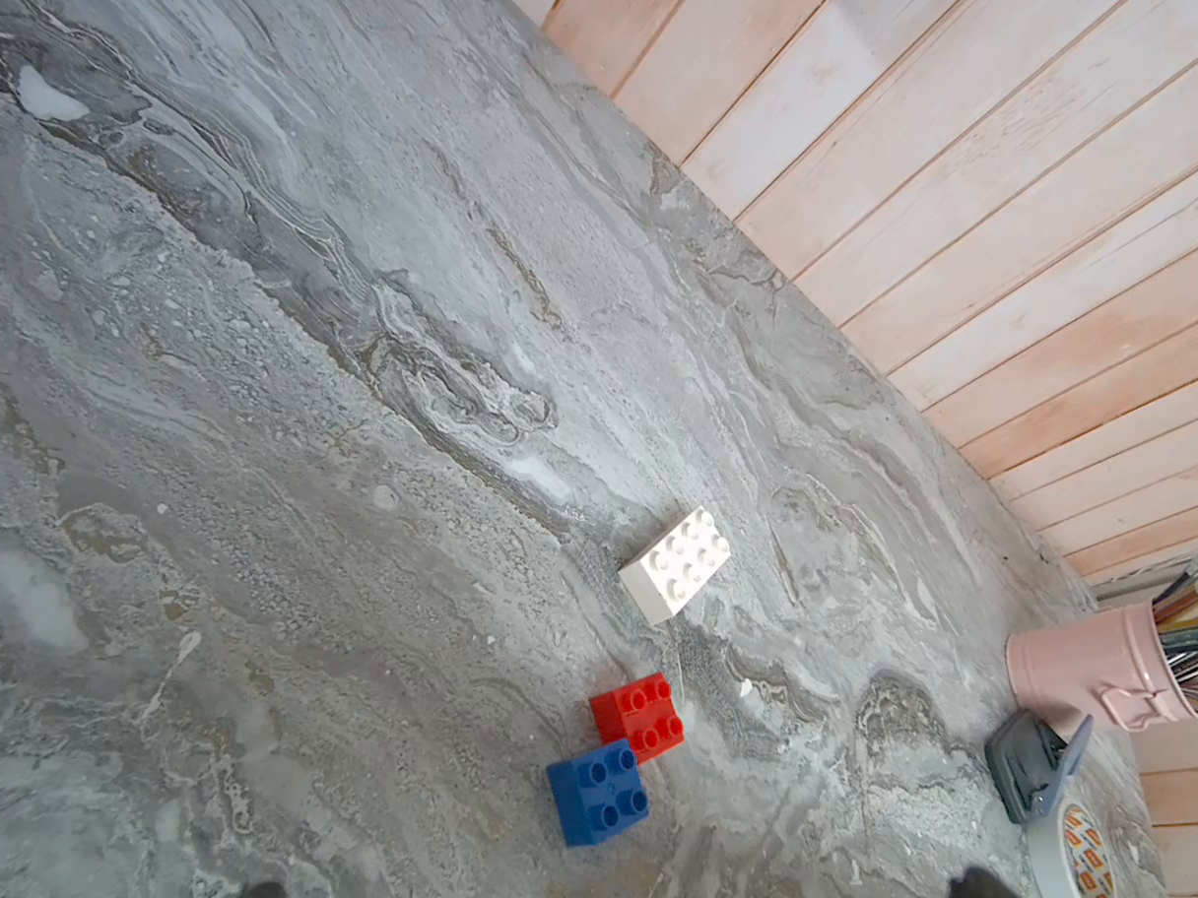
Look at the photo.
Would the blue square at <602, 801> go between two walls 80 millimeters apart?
Yes.

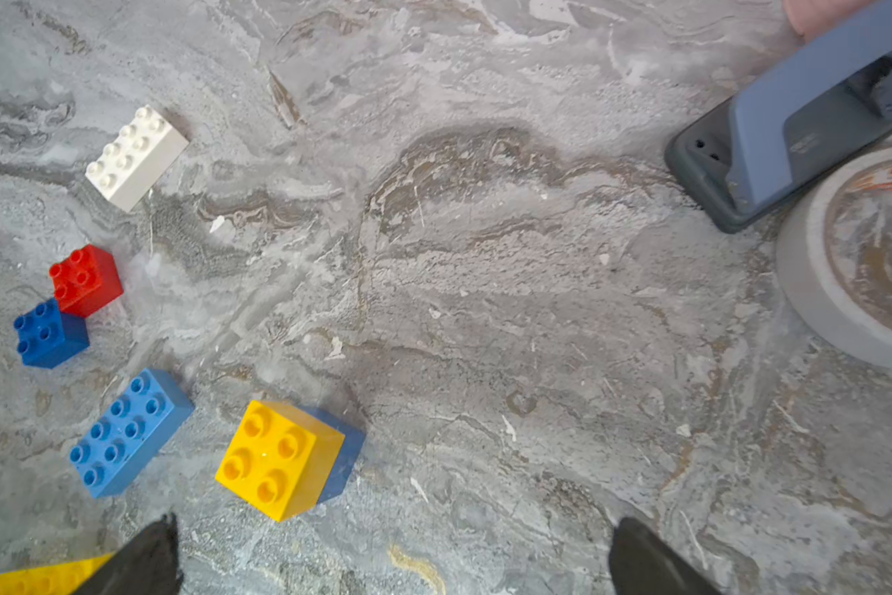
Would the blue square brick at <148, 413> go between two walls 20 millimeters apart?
No.

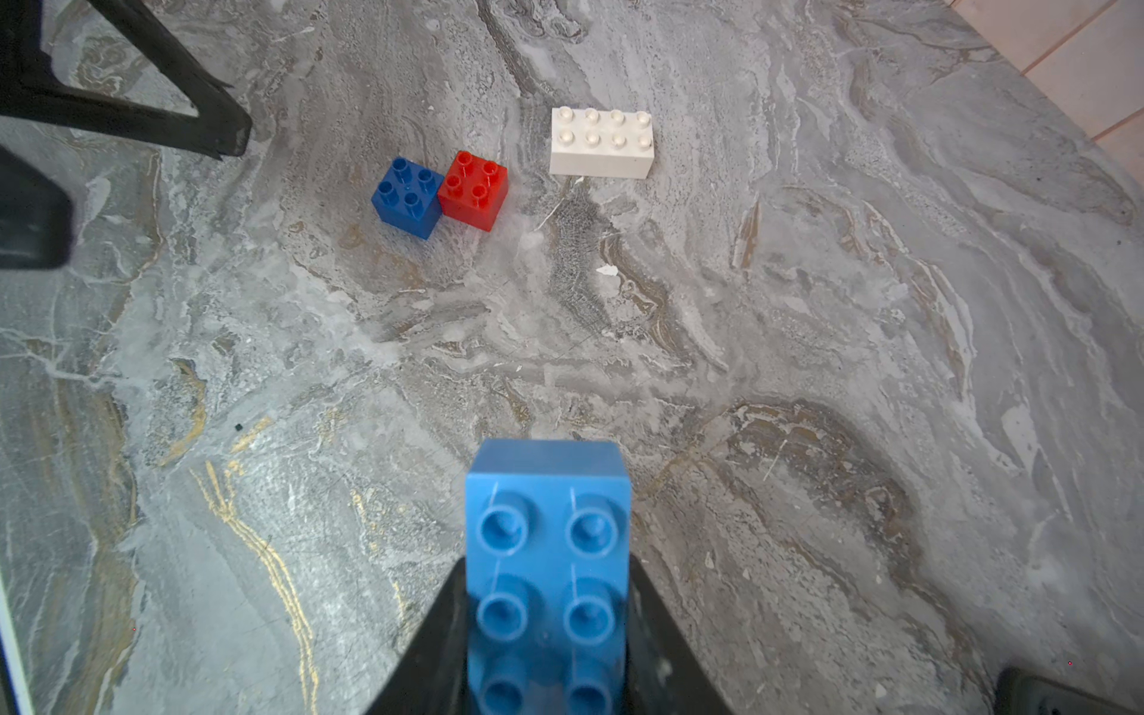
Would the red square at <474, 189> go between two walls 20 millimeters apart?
No.

